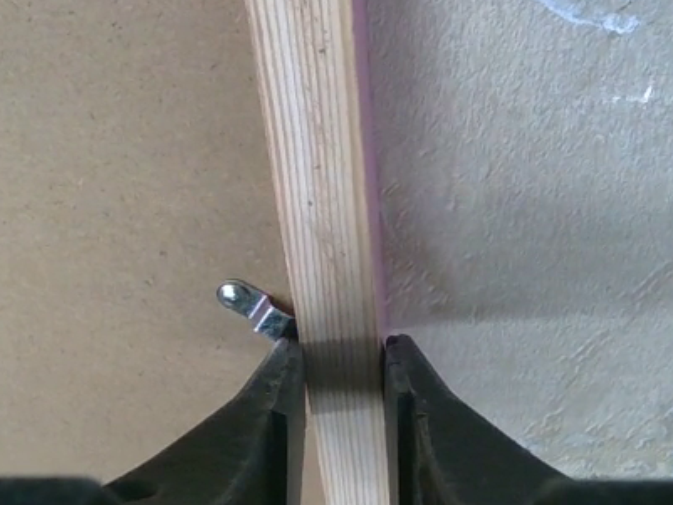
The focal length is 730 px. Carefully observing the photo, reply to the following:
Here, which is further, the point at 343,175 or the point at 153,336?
the point at 153,336

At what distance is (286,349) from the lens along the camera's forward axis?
13.0 centimetres

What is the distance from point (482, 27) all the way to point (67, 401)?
0.129m

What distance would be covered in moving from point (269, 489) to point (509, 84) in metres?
0.083

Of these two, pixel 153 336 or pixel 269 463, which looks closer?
pixel 269 463

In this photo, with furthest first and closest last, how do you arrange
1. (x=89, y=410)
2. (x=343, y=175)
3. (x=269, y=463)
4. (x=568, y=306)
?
(x=89, y=410) → (x=568, y=306) → (x=343, y=175) → (x=269, y=463)

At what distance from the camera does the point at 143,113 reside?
135mm

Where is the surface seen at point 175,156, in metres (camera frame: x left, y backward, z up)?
(0.030, -0.139, 0.018)

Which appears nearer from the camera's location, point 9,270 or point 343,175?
point 343,175

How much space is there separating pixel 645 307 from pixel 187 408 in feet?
0.348

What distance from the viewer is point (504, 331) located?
15.7 cm

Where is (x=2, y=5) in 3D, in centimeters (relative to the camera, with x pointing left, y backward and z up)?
(5.7, -12.6, 4.2)

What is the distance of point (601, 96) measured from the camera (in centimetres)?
12.7

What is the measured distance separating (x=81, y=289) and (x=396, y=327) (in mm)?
69

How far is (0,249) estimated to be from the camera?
0.506 feet

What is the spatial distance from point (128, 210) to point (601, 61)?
9.3cm

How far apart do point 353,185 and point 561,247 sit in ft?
0.152

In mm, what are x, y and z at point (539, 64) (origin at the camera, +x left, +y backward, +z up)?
(-35, -125, 32)

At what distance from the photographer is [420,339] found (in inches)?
6.29

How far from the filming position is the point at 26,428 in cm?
18.4

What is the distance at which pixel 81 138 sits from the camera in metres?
0.139

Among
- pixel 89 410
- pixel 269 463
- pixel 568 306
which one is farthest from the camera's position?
pixel 89 410

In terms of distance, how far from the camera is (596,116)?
5.07 inches
